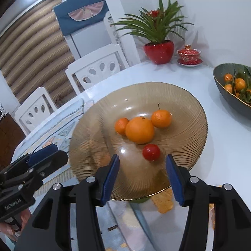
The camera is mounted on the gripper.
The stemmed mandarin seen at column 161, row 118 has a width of 4.4 centimeters.
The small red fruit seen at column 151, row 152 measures 3.4 centimeters across.
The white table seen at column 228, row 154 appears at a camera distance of 18.9 centimeters.
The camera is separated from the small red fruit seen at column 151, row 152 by 20.9 centimeters.
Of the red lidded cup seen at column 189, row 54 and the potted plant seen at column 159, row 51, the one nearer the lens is the red lidded cup.
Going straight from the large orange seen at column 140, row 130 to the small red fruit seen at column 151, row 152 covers 4.7 centimeters.
